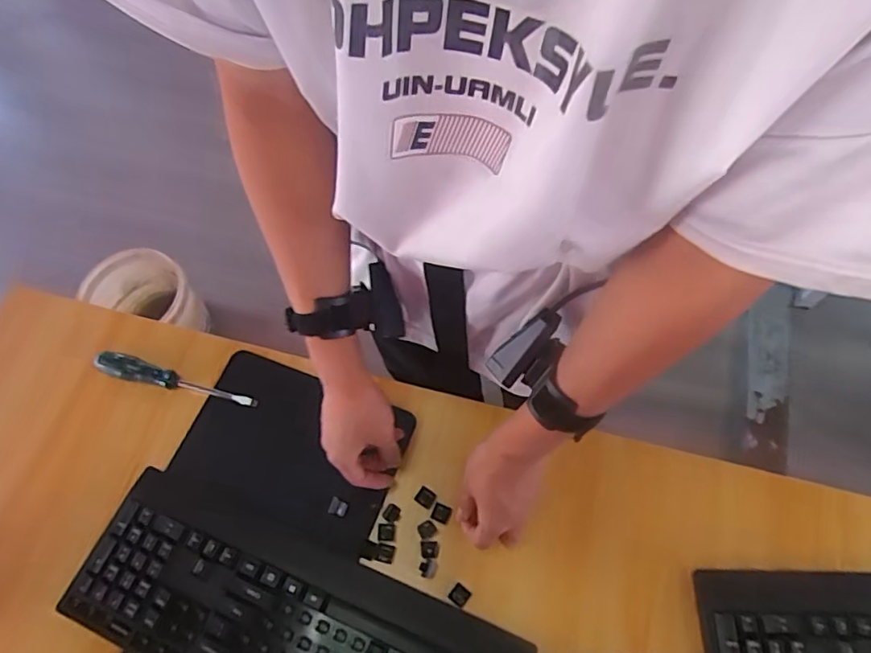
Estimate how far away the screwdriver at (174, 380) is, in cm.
65.4
